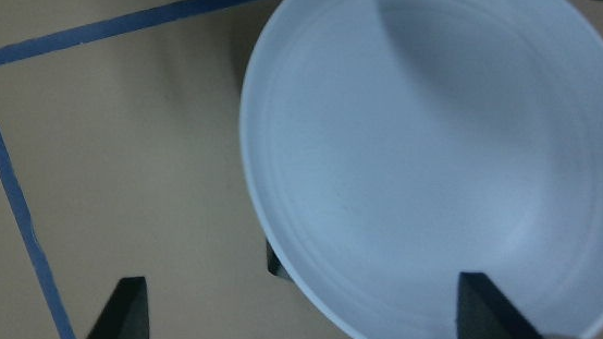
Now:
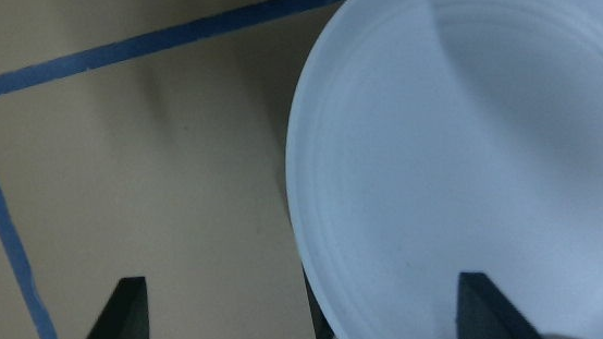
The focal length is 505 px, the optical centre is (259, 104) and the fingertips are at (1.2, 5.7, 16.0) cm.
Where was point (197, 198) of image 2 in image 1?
[176, 159]
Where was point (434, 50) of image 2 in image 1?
[377, 32]
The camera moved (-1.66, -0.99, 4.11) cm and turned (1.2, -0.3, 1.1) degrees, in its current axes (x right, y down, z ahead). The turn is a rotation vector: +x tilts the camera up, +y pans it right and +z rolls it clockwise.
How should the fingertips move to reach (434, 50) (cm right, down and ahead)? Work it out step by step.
Match in image 1: (377, 32)
Lens distortion: small
With the camera's turn undone = (377, 32) rotated by (-1.2, 0.3, -1.1) degrees = (378, 40)
Parallax in x = 378 − 434 = -56 px
Pixels from centre = 378 − 259 = 119 px
Depth = (focal length × move right − pixels from centre × move ahead) / parallax = (505 × (-1.66) − 119 × 4.11) / (-56) = (-838.3 − 489.09) / (-56) = -1327.39 / (-56) = 23.7 cm
Right of the camera = (x − centre x) × depth / focal length = (434 − 259) × 23.7 / 505 = 8.2 cm
Down from the camera = (y − centre y) × depth / focal length = (50 − 104) × 23.7 / 505 = -2.5 cm
From the fingertips = (right, down, depth) − fingertips = (8.2, -2.5, 23.7) − (1.2, 5.7, 16.0) = (7.0, -8.2, 7.7) cm
Between the fingers? no
